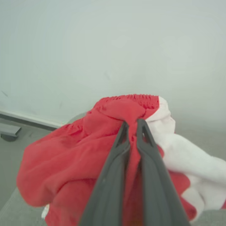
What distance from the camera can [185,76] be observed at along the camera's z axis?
0.39 meters

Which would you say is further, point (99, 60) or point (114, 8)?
point (99, 60)

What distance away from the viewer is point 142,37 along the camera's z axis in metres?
0.37

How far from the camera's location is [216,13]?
296 millimetres

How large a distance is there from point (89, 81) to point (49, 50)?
0.456 ft

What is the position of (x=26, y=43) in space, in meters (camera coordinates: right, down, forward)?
(-0.251, -0.202, 0.475)

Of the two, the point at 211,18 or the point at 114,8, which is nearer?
the point at 211,18

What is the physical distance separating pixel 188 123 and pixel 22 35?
0.56 meters

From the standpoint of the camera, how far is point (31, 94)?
58.7 cm

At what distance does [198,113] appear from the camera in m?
0.43

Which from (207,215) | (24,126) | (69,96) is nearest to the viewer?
(207,215)

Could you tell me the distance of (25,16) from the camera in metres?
0.43

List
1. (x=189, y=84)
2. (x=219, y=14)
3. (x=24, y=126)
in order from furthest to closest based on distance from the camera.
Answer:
1. (x=24, y=126)
2. (x=189, y=84)
3. (x=219, y=14)

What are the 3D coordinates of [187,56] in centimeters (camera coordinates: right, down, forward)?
(18.4, -14.1, 35.9)

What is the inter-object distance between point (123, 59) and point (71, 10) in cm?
16.7

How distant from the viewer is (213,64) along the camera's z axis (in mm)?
349

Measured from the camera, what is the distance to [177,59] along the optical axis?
1.216 feet

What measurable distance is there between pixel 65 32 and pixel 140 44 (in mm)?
201

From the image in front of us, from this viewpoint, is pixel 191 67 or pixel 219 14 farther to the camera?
pixel 191 67

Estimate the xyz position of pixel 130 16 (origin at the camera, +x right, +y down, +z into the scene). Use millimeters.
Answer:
(41, -223, 353)

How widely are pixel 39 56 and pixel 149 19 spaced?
334 millimetres

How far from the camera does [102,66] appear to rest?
0.44 metres

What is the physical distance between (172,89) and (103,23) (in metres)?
0.25
